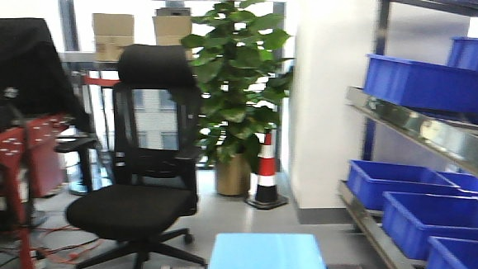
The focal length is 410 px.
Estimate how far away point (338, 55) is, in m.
2.156
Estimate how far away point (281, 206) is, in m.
2.770
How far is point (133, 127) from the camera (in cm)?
202.1
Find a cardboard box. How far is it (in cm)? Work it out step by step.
Position in the image: (112, 28)
Opposite edges: (95, 37), (133, 37)
Span in the image = 133 − 95 = 38 px
Real span ≈ 22.5 cm
Depth = focal length × real span ÷ span in the image = 410 × 22.5 ÷ 38 = 242.8 cm
